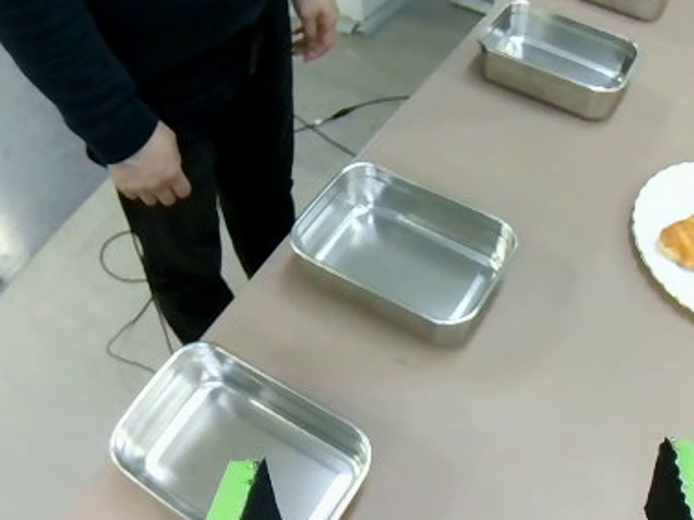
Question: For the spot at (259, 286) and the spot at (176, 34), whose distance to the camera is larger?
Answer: The spot at (176, 34).

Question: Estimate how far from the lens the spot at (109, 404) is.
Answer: 1552mm.

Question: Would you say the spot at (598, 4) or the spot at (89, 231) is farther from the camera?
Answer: The spot at (89, 231).

